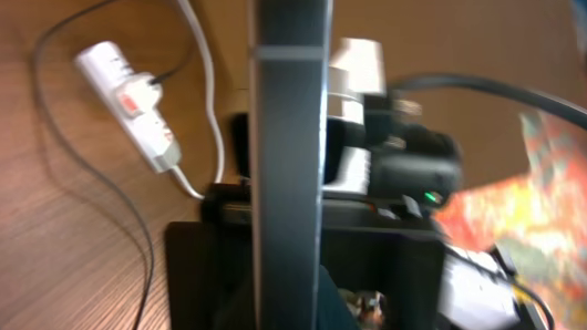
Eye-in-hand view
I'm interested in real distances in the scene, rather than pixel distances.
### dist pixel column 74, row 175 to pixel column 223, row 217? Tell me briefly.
Best guess: 345 mm.

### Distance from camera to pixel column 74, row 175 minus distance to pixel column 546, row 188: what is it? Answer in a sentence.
That's about -1829 mm.

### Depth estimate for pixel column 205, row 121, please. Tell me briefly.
Looks like 748 mm.

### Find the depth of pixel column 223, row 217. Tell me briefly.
Roughly 161 mm.

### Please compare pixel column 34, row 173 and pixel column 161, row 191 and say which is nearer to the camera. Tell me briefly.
Going with pixel column 34, row 173.

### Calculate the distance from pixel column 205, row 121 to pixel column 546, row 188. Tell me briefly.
Just about 2345 mm.

